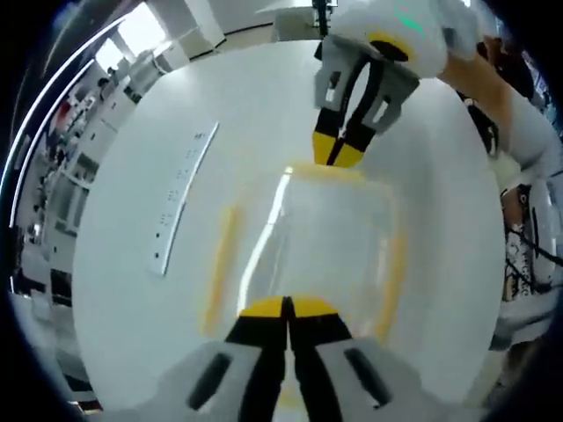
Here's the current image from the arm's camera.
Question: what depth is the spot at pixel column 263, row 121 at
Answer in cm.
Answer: 29.1 cm

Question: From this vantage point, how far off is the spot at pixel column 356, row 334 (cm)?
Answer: 16.3 cm

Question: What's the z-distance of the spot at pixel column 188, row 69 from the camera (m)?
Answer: 0.509 m

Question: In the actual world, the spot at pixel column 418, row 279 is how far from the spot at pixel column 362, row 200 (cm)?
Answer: 12.1 cm

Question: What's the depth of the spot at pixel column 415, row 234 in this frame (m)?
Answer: 0.186 m

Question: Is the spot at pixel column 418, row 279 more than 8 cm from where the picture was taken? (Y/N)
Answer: Y

